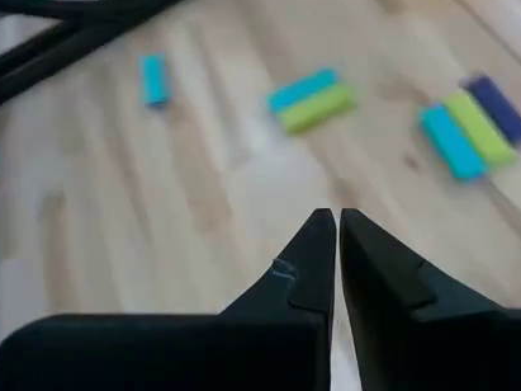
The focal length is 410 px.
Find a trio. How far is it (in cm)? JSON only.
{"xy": [474, 131], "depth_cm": 35.6}
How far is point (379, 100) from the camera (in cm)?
41.1
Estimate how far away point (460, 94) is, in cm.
37.5
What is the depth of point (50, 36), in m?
0.57
